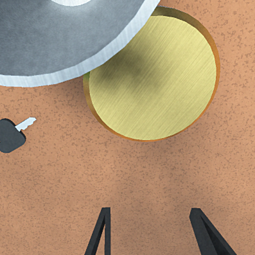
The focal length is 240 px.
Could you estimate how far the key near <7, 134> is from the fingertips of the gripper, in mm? 145
